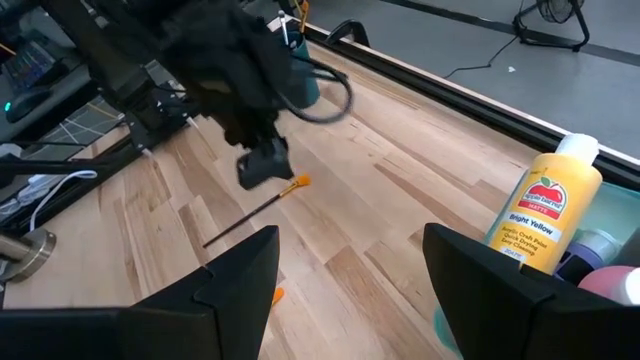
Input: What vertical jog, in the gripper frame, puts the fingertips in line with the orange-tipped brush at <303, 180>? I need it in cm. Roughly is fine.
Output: 11cm down.
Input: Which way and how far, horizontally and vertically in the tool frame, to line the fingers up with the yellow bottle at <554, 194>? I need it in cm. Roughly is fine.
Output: 16cm to the right; 4cm down.
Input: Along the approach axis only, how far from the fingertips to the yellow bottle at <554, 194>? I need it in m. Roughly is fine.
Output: ~0.13m.
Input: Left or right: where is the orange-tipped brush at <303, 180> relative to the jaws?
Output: Left.
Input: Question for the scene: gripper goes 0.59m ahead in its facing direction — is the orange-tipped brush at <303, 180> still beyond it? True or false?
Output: False.
